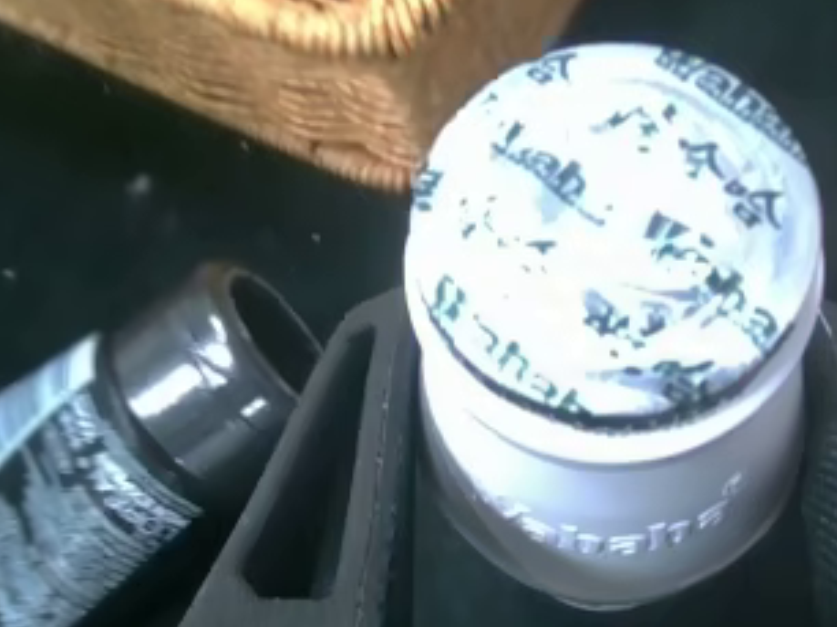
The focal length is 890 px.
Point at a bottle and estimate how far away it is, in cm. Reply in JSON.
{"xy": [611, 272], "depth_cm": 8.3}
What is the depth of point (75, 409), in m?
0.179
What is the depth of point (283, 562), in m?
0.085
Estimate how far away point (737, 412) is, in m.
0.084
